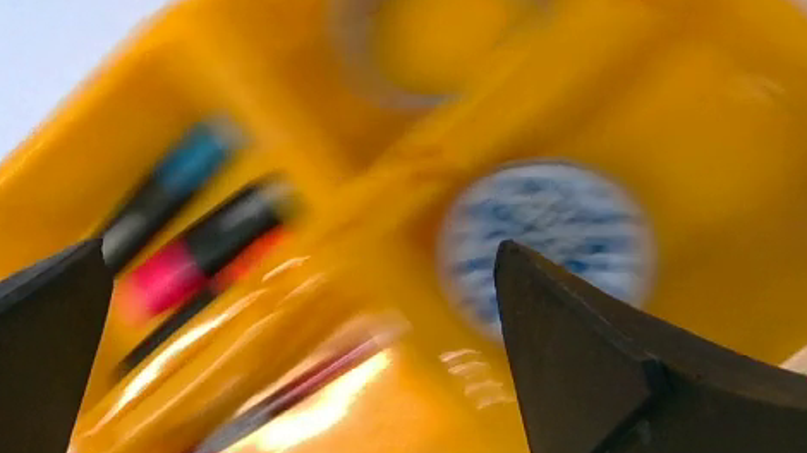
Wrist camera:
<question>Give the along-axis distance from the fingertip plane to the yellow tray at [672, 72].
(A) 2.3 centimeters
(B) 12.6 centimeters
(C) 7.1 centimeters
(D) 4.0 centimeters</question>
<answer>B</answer>
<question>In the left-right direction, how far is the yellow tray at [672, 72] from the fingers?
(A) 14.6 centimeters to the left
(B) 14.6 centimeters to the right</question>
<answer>B</answer>
